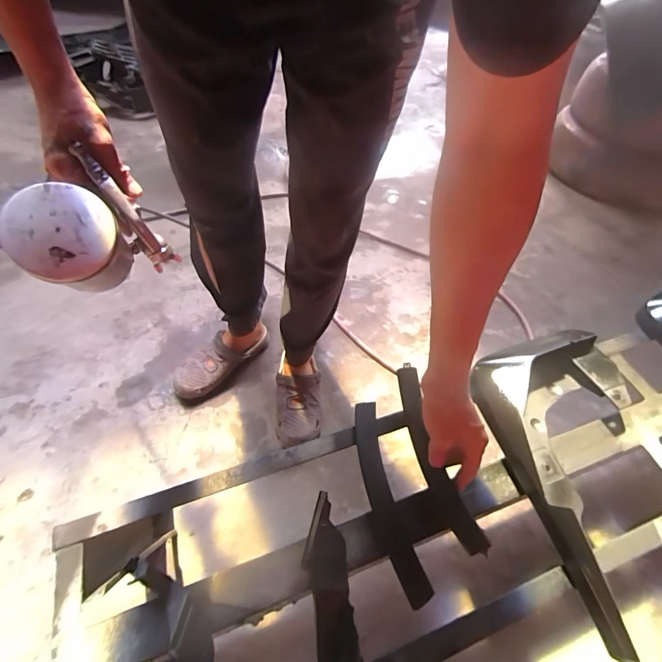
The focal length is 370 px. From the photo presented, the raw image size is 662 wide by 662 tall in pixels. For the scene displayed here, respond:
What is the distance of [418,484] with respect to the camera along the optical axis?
2.632ft

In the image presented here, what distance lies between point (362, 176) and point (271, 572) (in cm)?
50.1

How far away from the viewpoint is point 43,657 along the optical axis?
60.3 cm

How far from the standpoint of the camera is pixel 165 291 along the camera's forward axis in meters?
1.04

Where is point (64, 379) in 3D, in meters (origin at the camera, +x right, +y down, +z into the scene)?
(-0.646, 0.119, 0.889)

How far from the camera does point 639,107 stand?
1243 mm

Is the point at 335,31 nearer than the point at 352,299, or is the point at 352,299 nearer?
the point at 335,31

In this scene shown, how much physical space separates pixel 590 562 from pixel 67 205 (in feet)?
2.02

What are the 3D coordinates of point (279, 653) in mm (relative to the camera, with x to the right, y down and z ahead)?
(-92, 574, 652)

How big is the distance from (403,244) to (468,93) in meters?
0.98

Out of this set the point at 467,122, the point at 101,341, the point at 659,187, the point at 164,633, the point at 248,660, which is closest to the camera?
the point at 467,122

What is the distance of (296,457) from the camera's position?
0.49m

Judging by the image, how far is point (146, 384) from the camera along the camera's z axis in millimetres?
885

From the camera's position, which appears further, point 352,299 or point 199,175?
point 352,299

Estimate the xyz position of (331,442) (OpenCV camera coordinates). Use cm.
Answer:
(0.0, 15.4, 50.5)

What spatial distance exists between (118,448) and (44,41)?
0.73 meters

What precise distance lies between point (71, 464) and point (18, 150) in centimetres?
122.0

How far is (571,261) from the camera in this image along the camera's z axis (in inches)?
48.15

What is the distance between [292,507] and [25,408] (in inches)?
25.94

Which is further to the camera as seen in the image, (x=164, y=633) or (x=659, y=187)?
(x=659, y=187)

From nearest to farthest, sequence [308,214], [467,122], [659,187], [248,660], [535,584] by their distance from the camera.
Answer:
[467,122] → [535,584] → [308,214] → [248,660] → [659,187]

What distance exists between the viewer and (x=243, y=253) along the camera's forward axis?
694 millimetres

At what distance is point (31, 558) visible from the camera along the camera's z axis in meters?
0.68
